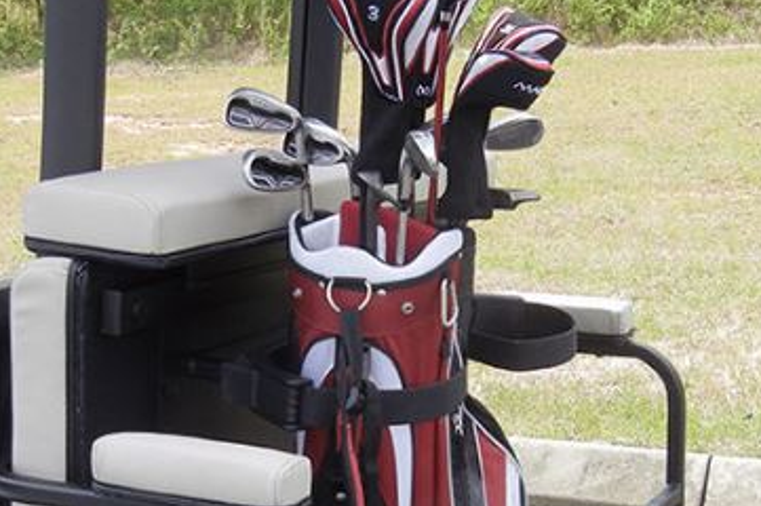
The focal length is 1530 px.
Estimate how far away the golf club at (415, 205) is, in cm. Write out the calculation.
Edge pixels: (423, 129), (413, 257)
Real size ≈ 15.5 cm
Apparent size = sqrt((423 - 413)^2 + (257 - 129)^2) = 128 px
Depth = focal length * real size / apparent size = 1530 * 15.5 / 128 = 185.3 cm
